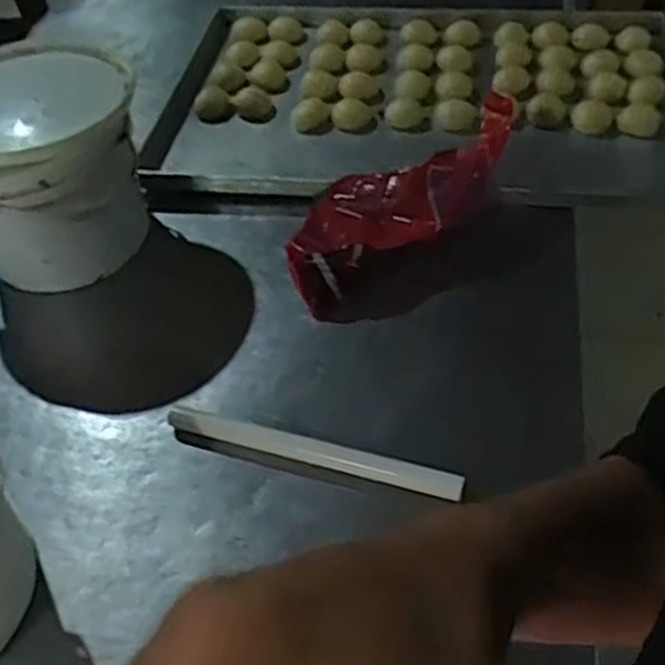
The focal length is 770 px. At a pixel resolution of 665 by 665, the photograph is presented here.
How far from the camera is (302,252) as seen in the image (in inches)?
32.87

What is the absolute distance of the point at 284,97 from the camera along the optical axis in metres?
1.168

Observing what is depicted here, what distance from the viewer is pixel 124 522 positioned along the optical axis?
697 millimetres

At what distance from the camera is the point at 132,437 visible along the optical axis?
76.4cm

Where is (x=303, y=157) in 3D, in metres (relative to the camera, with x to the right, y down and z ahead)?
(-0.040, -0.246, 1.084)

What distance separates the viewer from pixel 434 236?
0.845 meters

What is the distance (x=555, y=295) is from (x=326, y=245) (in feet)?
0.880

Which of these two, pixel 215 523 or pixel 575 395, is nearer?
pixel 215 523

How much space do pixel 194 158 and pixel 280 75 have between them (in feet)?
0.642

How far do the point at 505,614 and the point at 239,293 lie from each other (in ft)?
2.219

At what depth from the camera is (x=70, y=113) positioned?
819mm

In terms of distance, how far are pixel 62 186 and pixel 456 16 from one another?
2.188 feet

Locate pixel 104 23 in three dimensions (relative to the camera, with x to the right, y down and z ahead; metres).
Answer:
(-0.394, -0.537, 1.357)

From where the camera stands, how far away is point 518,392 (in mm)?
840

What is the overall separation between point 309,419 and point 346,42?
26.26 inches

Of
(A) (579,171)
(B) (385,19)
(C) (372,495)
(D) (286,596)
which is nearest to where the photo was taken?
(D) (286,596)

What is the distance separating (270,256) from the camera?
0.914 m

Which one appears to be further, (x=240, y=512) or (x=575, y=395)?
(x=575, y=395)

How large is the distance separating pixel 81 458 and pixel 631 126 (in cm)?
81.3

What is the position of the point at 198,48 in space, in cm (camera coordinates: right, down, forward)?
(-18.8, -40.2, 109.7)

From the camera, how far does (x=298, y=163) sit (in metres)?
1.096

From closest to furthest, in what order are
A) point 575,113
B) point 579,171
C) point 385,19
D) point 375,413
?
point 375,413
point 579,171
point 575,113
point 385,19
